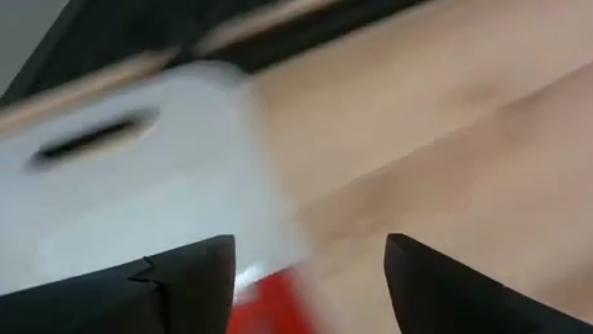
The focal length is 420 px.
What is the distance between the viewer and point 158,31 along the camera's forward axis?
29.1cm

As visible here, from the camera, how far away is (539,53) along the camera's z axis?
313 millimetres

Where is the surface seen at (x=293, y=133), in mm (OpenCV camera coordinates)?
(-3, -21, 271)

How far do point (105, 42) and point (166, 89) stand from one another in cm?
13.7

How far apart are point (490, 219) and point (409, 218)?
1.93 inches

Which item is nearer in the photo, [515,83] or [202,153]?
[202,153]

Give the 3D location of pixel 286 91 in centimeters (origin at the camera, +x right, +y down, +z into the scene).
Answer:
(-0.7, -5.1, 28.4)

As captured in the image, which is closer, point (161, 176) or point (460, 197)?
point (161, 176)

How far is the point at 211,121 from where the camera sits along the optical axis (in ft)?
0.65

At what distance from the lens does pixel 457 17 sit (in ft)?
1.05

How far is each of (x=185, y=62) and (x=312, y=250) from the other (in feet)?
0.48

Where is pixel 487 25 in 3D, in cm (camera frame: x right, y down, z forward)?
(14.0, -10.4, 32.0)

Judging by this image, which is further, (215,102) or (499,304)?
(215,102)

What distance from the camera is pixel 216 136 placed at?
0.21 meters

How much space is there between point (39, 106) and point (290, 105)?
16.2 centimetres

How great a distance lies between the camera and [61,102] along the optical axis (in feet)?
0.86

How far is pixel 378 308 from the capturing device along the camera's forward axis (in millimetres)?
231

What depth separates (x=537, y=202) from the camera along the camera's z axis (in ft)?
0.87

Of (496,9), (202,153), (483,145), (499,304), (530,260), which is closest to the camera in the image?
(499,304)

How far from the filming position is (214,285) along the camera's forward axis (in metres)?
0.08

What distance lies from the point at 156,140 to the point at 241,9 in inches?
5.60

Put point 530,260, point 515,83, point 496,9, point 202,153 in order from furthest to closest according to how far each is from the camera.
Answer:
1. point 496,9
2. point 515,83
3. point 530,260
4. point 202,153

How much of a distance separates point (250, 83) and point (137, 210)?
11.2cm
